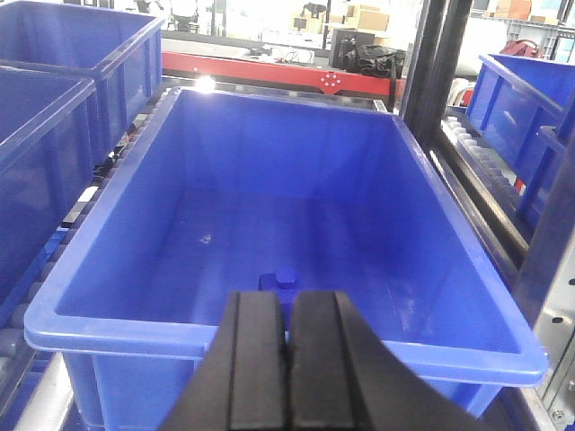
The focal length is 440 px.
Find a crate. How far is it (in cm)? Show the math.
Pixel: (118, 216)
Edge pixels: (56, 264), (480, 245)
Size in the image = sqrt((480 - 56)**2 + (264 - 245)**2) = 424 px
Real size ~ 36.0 cm
Distance from the camera = focal length * real size / size in the image = 440 * 36.0 / 424 = 37.4 cm
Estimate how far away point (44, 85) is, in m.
0.66
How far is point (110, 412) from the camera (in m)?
0.34
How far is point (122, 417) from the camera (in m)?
0.34
